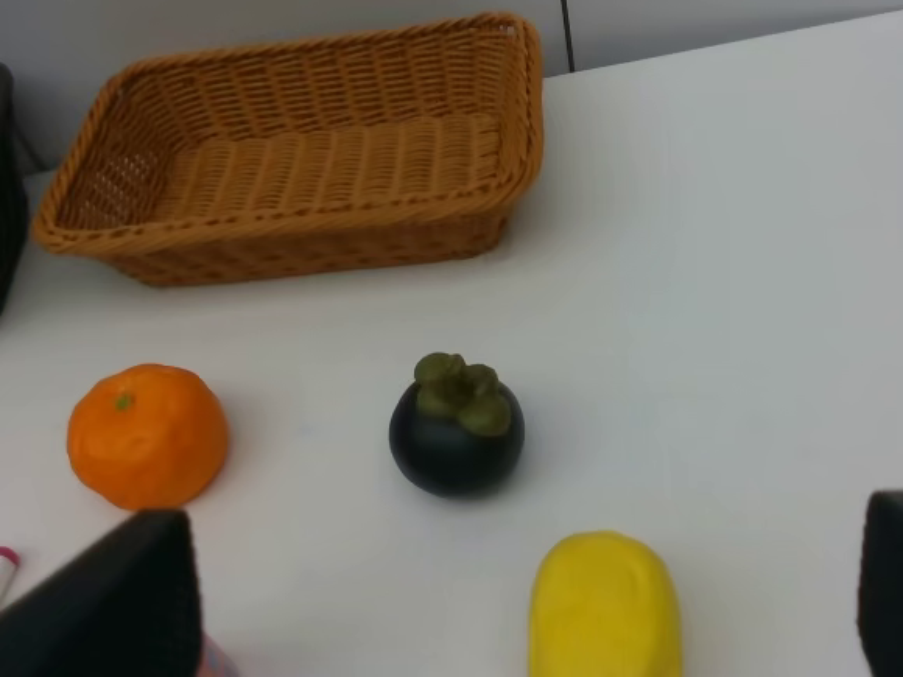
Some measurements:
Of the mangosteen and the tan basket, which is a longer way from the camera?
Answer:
tan basket
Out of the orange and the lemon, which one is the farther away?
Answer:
orange
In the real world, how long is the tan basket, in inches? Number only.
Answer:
11.5
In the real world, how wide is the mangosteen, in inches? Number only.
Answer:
2.3
